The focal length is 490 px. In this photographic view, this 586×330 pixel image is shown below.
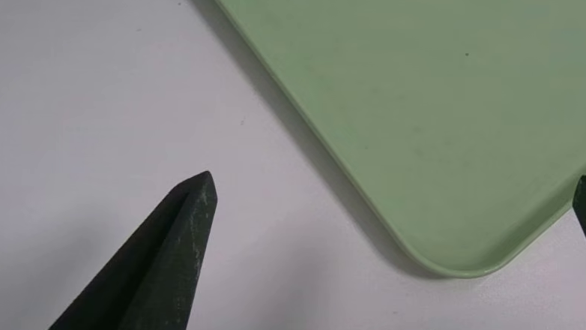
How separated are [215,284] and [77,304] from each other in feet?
0.401

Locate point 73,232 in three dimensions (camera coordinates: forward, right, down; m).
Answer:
(0.206, -0.087, 0.028)

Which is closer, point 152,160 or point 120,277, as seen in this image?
point 120,277

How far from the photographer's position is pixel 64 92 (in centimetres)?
22.1

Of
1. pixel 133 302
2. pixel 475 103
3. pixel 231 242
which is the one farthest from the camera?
pixel 475 103

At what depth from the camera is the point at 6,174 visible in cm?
21.1

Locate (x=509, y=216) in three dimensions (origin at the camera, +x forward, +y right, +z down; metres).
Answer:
(0.214, 0.101, 0.024)

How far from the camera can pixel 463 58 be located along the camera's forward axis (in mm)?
235

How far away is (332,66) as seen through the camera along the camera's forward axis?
23.0 centimetres

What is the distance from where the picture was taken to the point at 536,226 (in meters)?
0.209

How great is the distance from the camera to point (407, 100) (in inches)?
8.95

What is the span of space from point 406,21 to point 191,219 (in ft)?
0.567

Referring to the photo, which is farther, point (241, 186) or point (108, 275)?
point (241, 186)

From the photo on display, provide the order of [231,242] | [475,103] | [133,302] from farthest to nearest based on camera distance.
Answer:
[475,103]
[231,242]
[133,302]

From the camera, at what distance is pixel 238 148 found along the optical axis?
0.717ft

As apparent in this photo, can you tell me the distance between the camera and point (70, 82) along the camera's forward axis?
0.223 meters

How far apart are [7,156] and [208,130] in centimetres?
8.0

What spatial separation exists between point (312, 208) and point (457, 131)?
79 mm

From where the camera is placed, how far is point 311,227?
0.211 meters

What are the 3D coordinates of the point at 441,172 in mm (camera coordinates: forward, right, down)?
(218, 69, 3)

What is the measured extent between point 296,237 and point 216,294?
4.1 cm

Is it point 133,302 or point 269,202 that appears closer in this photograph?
point 133,302

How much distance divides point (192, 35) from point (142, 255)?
0.517ft
